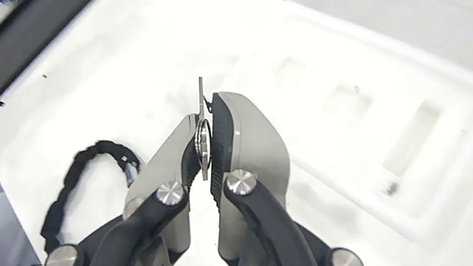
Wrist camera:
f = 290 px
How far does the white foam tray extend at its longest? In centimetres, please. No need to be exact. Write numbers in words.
thirty centimetres
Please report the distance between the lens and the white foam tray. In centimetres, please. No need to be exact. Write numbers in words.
thirty-five centimetres
